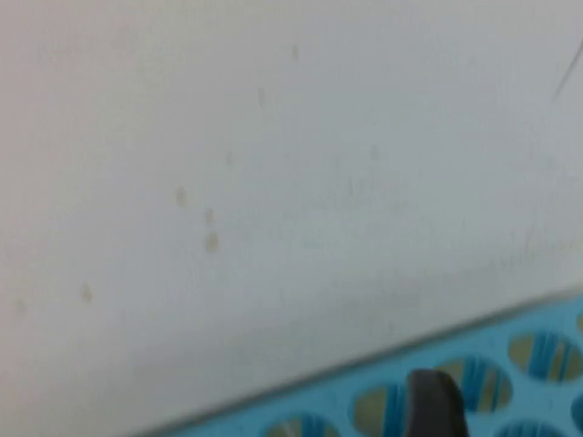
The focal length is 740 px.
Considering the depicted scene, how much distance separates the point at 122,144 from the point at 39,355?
83mm

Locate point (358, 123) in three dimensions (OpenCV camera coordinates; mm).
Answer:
(23, -33, 255)

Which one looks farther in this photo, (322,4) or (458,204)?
(458,204)

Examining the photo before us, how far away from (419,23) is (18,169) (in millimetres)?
132

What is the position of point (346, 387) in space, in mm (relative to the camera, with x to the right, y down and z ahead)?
(19, 60, 260)

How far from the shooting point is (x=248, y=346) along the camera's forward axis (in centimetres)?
29.3

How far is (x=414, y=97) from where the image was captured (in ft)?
0.850

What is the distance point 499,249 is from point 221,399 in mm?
135

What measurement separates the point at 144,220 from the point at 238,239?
0.116 feet

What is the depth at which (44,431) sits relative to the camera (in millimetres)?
275

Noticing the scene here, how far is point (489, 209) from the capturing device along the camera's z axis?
1.003 feet

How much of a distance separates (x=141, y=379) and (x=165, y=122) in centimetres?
10.5

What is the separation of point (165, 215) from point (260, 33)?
66 mm

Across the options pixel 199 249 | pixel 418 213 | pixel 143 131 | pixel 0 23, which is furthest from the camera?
pixel 418 213

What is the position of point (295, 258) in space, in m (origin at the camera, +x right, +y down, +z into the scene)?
(0.001, 0.015, 0.277)

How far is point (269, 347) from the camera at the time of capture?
29.8 centimetres

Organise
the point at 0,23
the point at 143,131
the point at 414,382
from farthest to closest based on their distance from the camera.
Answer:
the point at 143,131 > the point at 0,23 > the point at 414,382

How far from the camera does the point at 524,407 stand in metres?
0.254

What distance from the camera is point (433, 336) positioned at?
33.9 centimetres

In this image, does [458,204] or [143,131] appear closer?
[143,131]

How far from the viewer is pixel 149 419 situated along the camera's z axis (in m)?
0.291

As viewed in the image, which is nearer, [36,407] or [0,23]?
[0,23]

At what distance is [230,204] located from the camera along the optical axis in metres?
0.253
